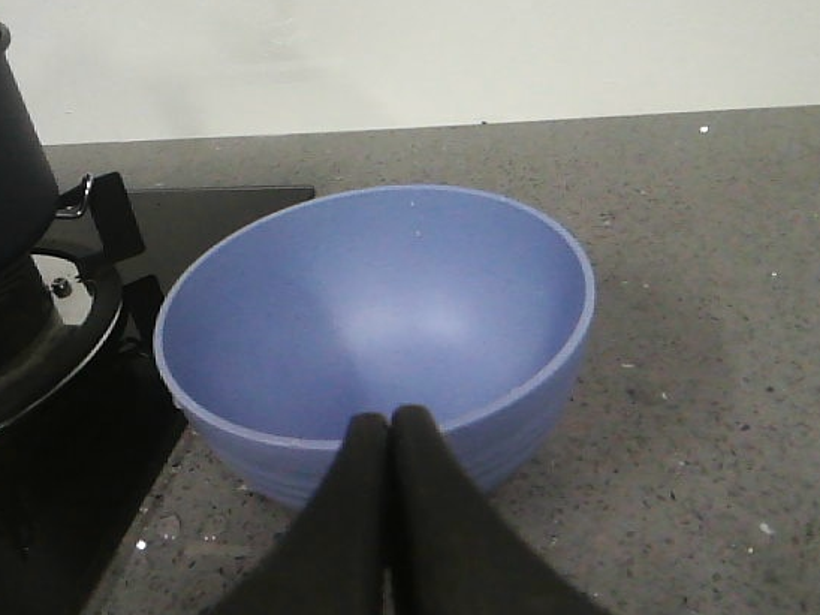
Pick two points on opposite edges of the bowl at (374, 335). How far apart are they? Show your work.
Physical span ≈ 13.1 cm
Opposite edges: (158, 365), (590, 323)
Span in the image = √((590 - 158)² + (365 - 323)²) = 434 px
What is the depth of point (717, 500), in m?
0.246
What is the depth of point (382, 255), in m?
0.317
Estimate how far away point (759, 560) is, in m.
0.227
